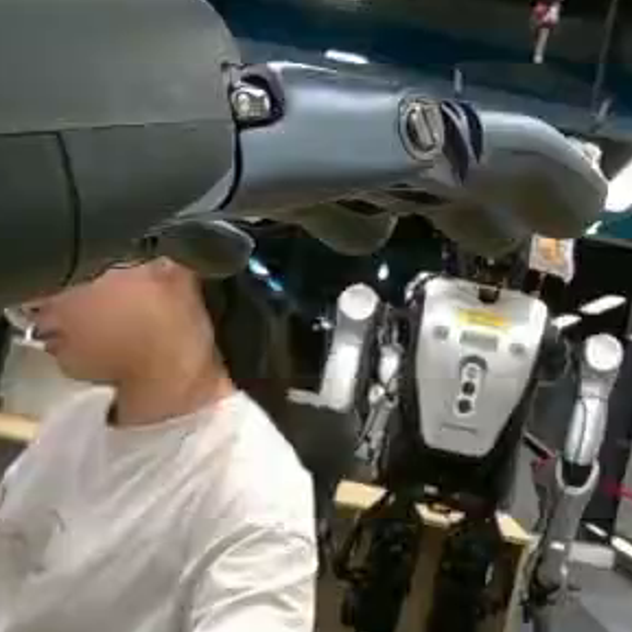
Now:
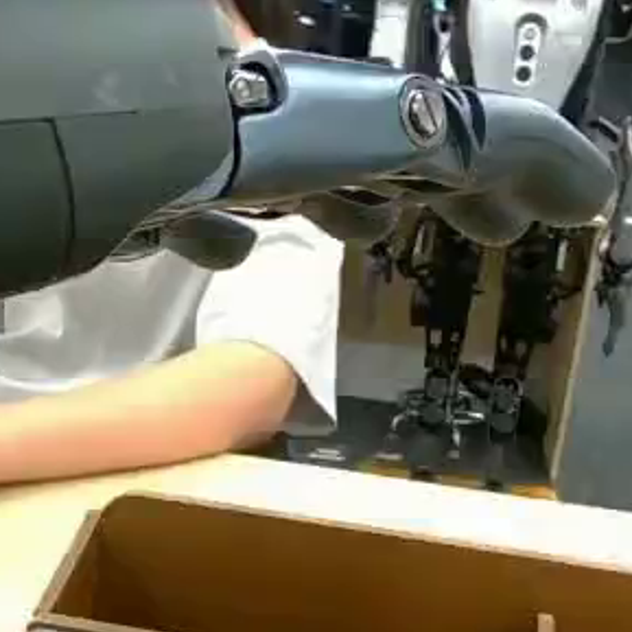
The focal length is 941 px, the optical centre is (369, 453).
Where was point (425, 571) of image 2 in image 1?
out of view
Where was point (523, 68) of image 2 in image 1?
[464, 400]
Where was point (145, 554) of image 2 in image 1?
out of view
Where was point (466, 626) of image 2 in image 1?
out of view
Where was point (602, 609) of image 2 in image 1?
out of view
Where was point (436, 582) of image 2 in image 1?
out of view
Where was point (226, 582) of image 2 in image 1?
out of view
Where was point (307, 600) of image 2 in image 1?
out of view
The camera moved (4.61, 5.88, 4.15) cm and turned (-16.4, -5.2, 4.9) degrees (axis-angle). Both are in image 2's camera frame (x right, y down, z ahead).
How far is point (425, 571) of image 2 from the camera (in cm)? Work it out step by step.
Same point in image 1: out of view, so can't triangulate
Depth by eye ≈ 17.8 cm
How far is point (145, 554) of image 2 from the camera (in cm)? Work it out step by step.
Same point in image 1: out of view, so can't triangulate
Depth by eye ≈ 18.6 cm
